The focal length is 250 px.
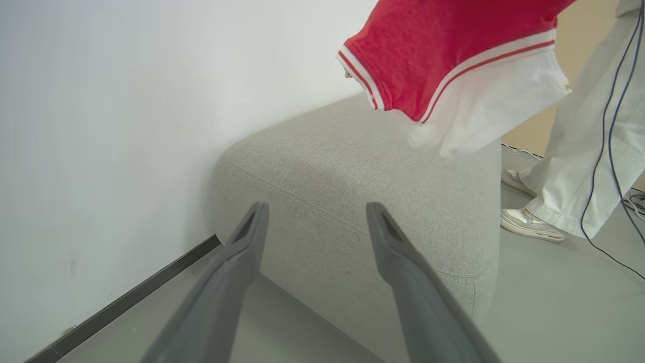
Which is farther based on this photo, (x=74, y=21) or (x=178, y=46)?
(x=178, y=46)

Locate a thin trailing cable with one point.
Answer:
(610, 144)

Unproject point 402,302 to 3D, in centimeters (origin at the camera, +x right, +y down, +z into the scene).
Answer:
(2.5, 3.4, 7.5)

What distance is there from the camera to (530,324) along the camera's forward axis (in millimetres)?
601

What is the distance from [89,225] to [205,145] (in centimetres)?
24.9

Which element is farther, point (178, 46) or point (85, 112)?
point (178, 46)

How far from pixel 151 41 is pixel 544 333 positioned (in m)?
1.05

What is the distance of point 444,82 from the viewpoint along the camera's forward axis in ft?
0.89

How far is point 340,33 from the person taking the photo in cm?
72.2

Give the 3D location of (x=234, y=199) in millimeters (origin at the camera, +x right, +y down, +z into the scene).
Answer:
(-168, 14, 458)

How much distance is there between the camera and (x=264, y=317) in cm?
55.0

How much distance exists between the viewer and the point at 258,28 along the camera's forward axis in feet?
1.64

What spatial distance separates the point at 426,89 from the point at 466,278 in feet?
0.82

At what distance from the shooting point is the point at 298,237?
1.313ft

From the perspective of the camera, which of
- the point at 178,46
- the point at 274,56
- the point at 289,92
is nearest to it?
the point at 178,46

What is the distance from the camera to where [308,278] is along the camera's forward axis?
416 millimetres

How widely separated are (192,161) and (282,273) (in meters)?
0.30

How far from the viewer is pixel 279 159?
447mm
